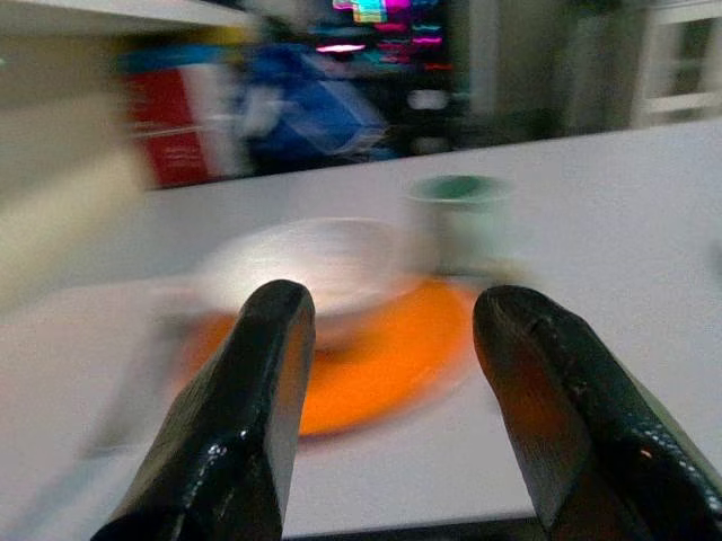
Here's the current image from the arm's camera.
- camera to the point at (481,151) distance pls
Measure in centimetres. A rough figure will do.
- about 84 cm
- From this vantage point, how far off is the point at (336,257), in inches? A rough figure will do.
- about 16 in
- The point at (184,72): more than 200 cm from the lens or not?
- no
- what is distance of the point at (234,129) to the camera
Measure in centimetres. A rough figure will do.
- about 91 cm
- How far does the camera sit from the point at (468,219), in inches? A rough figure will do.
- about 16 in
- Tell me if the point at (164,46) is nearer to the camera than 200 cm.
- yes
